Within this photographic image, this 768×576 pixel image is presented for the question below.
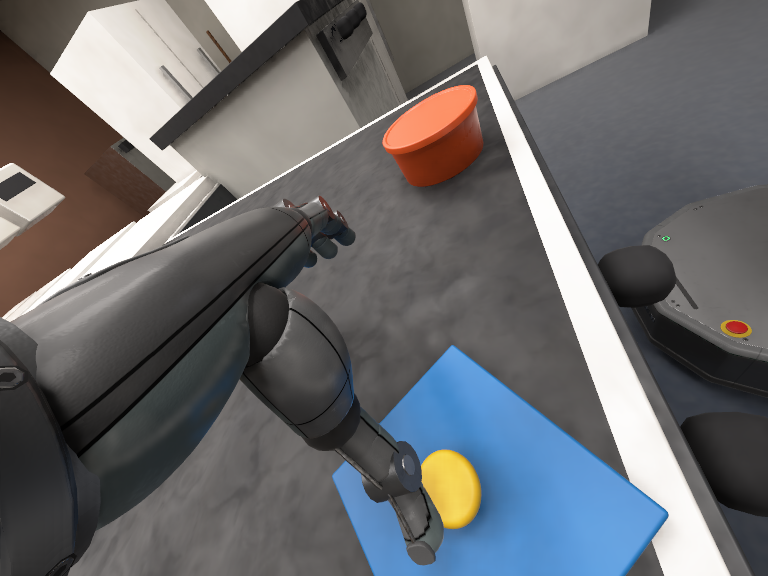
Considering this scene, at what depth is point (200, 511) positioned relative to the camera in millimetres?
259

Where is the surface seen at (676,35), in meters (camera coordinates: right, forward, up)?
(1.909, 1.824, 1.648)

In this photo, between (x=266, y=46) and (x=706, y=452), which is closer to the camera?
(x=706, y=452)

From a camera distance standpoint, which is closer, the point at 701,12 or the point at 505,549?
the point at 505,549

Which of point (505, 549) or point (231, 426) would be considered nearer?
point (505, 549)

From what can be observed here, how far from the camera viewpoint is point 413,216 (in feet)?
1.22

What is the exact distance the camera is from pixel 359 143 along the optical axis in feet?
2.20

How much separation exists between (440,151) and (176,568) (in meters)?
0.49

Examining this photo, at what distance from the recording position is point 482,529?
150mm

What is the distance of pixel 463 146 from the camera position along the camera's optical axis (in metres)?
0.36

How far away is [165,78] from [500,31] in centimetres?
291.7

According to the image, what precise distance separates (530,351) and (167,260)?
211 mm

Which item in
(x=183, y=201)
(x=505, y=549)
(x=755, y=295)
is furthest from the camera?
(x=183, y=201)

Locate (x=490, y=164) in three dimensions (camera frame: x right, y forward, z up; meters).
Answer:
(0.136, 0.357, 0.158)

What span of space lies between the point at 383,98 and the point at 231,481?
1781 mm

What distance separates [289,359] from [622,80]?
107.34 inches

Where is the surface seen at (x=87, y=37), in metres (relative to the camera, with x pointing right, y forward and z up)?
(-2.424, 2.284, 2.048)

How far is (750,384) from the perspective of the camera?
706 mm

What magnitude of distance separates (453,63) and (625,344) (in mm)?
4727

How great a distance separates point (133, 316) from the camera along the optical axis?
56 millimetres

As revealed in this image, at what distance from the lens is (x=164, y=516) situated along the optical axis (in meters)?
0.28

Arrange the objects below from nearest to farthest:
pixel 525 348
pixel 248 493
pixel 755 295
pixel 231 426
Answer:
pixel 525 348
pixel 248 493
pixel 231 426
pixel 755 295

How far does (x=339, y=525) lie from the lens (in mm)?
193
